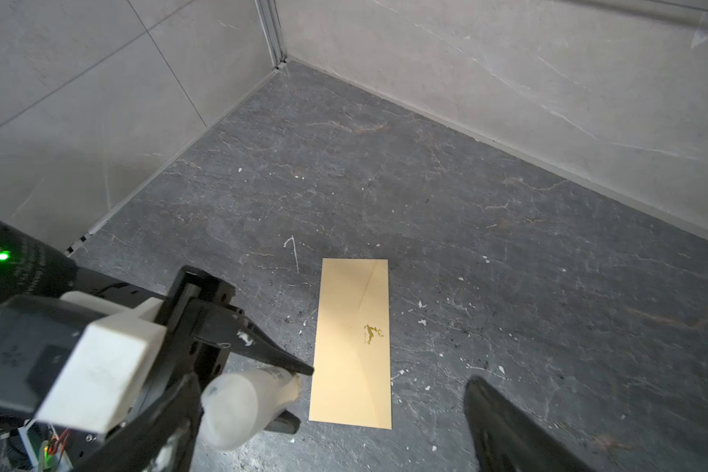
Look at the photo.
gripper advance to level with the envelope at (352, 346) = 21.7 cm
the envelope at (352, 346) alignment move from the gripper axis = 3.1 cm to the right and 22.5 cm down
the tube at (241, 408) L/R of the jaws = left
